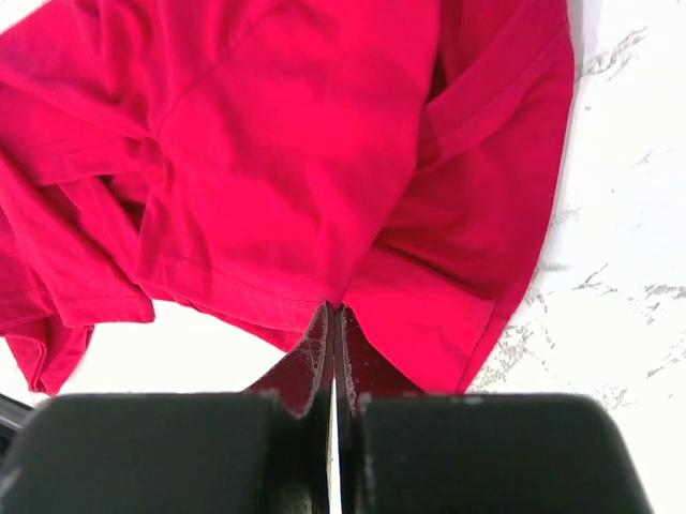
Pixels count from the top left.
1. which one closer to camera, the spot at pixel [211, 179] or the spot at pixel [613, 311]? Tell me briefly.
The spot at pixel [613, 311] is in front.
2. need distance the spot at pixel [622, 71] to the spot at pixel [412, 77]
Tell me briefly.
Somewhere around 0.076 m.
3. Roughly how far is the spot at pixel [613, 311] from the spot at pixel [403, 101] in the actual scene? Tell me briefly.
That's roughly 0.123 m.
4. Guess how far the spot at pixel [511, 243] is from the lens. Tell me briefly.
The depth is 0.180 m.
